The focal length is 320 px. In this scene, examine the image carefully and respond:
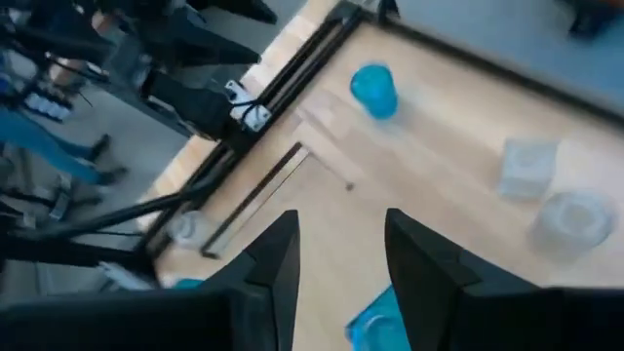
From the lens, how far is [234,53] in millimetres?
273

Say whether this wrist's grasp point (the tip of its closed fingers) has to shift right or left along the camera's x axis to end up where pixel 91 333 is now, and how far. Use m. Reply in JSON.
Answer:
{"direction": "left", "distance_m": 0.037}

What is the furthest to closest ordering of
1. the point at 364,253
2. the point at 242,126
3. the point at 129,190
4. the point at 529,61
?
the point at 129,190
the point at 529,61
the point at 242,126
the point at 364,253

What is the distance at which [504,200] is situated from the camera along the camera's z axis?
1.402 feet

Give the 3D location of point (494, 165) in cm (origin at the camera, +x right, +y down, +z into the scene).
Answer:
(26.3, -1.1, 44.9)

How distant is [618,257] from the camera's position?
354 millimetres

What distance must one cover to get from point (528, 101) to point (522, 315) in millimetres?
519

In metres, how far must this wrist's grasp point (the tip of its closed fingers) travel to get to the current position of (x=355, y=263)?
0.255

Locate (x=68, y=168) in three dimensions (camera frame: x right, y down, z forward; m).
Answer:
(-1.623, -0.033, 2.095)

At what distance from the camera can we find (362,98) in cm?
51.2

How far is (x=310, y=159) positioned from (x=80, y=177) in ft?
7.846

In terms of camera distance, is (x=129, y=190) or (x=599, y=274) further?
(x=129, y=190)

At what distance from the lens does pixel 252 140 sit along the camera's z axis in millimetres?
678

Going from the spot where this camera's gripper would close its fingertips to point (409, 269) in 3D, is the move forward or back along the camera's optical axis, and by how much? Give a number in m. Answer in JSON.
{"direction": "back", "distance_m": 0.029}

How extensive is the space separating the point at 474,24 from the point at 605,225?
1464mm

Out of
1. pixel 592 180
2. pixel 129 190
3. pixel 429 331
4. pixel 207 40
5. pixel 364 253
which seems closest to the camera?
pixel 429 331

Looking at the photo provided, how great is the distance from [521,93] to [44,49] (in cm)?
69.0

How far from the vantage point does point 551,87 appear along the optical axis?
0.434 m

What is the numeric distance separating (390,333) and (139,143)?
8.111ft

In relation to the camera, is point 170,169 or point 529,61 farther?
point 529,61

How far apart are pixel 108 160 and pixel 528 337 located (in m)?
2.862

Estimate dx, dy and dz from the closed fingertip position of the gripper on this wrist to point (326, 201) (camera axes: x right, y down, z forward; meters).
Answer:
(0.008, 0.016, 0.283)

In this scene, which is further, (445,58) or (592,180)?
(445,58)

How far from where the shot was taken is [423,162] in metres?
0.500

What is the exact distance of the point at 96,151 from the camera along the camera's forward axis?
2415mm

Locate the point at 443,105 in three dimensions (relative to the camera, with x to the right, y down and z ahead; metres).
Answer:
(0.216, -0.110, 0.515)

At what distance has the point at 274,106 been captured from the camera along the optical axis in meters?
0.676
